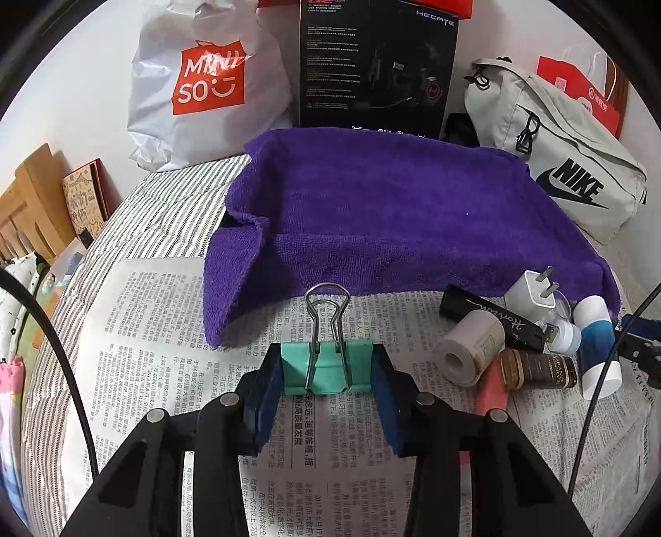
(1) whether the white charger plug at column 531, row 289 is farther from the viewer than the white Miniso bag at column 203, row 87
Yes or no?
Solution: no
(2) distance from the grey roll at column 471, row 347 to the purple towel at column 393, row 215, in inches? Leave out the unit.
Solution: 5.1
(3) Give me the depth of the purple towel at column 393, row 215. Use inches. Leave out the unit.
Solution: 7.7
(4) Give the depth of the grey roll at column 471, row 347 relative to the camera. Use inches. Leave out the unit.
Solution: 4.0
